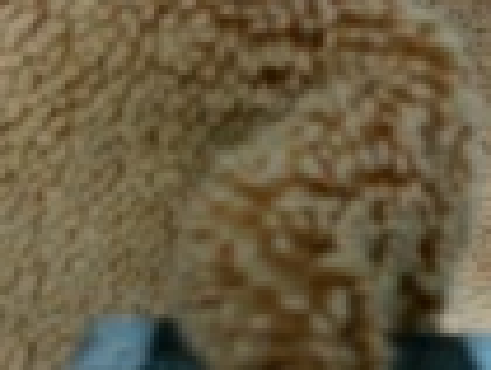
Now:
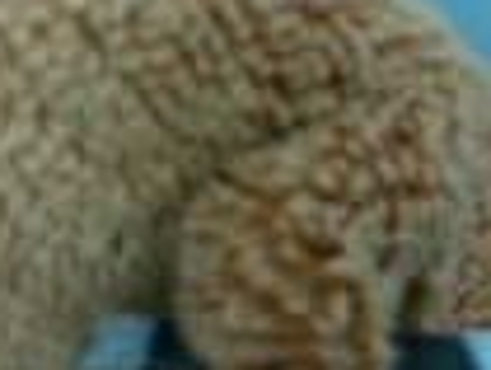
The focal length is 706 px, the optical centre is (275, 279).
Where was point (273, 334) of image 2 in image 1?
moved
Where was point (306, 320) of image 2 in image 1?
moved
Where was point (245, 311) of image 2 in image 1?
moved
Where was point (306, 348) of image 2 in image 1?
moved
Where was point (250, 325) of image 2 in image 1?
moved
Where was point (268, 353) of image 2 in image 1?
moved
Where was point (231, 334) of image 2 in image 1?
moved
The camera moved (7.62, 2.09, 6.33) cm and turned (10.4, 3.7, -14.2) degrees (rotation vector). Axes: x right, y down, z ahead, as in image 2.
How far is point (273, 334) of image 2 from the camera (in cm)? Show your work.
In image 1: it moved, so can't triangulate
Depth by eye ≈ 6.0 cm
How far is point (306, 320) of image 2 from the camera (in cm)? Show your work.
In image 1: it moved, so can't triangulate
Depth by eye ≈ 6.0 cm
